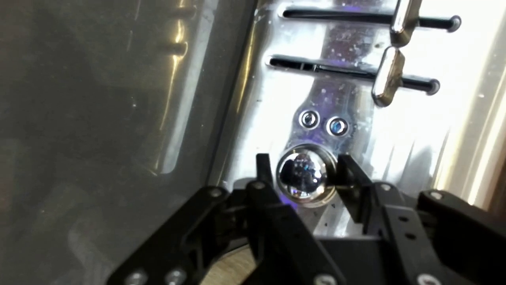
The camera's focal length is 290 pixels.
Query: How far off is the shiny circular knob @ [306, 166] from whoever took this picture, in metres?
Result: 0.181 metres, roughly.
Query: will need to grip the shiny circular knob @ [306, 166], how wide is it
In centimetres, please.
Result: 3.3 centimetres
